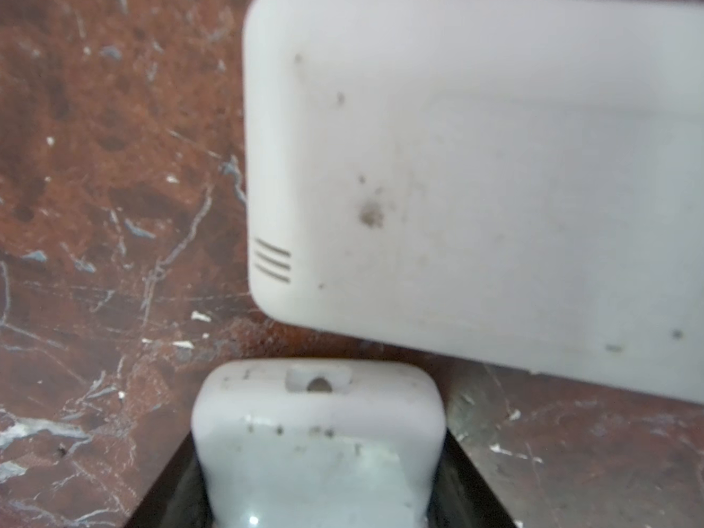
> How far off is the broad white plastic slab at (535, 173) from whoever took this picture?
48 mm
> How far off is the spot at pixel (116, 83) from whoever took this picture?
64 mm
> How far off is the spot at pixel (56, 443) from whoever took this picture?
124 mm
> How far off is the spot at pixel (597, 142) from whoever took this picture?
46 mm
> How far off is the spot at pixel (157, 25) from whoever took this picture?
59 mm
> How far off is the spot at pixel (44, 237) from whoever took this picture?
82 mm
